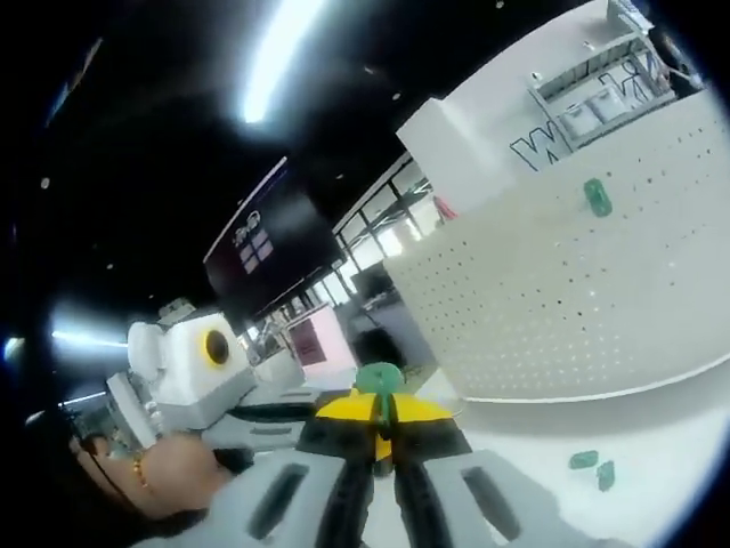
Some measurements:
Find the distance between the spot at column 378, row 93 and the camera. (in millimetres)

approx. 1951 mm

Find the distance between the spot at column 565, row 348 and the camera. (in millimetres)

approx. 274 mm

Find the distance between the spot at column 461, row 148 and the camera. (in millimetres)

approx. 2286 mm

